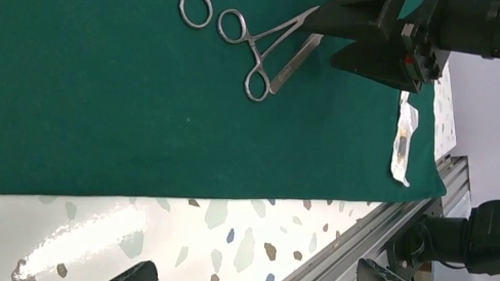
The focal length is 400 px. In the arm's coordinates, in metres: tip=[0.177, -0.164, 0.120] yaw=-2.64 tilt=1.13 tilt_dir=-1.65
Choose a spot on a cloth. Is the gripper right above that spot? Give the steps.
Cloth: at (98, 96)
Where the gripper would land: (107, 243)
Error right in the picture ≈ -0.007 m
Error up in the picture ≈ 0.080 m
Picture right, in the arm's axes = (cos(yaw), sin(yaw)) = (cos(-2.64), sin(-2.64)) = (-0.877, -0.481)
Picture up, in the arm's axes = (-sin(yaw), cos(yaw)) = (0.481, -0.877)
Move = error right · picture right + error up · picture up = -0.007 · (-0.877, -0.481) + 0.080 · (0.481, -0.877) = (0.045, -0.067) m
Goal = tip + move = (0.177, -0.164) + (0.045, -0.067) = (0.222, -0.231) m
Length of the move = √(0.045² + (-0.067)²) = 0.081 m
Lined up (within 0.02 m)? 0.081 ≥ 0.02, so no
